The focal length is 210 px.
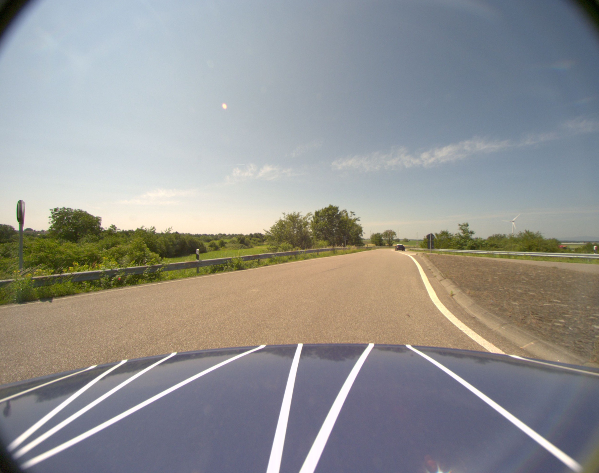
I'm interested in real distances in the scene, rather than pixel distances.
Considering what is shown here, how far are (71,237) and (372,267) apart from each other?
73341 mm

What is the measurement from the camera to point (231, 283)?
788 cm

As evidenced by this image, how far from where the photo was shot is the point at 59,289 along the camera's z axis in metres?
5.82

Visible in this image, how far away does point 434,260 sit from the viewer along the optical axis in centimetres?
1373

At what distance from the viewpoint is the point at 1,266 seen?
8560 mm

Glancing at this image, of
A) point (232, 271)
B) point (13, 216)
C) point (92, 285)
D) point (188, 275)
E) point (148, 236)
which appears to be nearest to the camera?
point (13, 216)

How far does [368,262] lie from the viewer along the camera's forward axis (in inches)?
552

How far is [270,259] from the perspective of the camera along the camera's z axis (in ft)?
44.6

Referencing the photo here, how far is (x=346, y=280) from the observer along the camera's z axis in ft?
26.1

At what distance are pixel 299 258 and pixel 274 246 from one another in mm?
11417

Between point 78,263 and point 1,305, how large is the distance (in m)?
5.01

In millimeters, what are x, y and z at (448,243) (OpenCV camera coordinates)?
(32731, 949, 46597)

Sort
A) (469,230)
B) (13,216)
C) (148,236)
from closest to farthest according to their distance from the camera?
(13,216) < (469,230) < (148,236)

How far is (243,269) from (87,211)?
7306cm

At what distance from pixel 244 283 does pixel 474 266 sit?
10922mm

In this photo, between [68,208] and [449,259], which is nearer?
[449,259]

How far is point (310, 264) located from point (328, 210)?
25.1 m

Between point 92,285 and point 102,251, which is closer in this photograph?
point 92,285

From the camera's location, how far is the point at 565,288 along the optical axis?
564 cm

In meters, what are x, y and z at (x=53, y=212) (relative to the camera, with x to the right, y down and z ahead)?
(-62.16, -6.75, 52.98)

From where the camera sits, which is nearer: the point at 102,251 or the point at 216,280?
the point at 216,280

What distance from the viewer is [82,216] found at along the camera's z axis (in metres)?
58.3

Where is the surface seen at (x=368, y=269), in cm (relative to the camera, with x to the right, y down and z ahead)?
(343, 157, 1066)
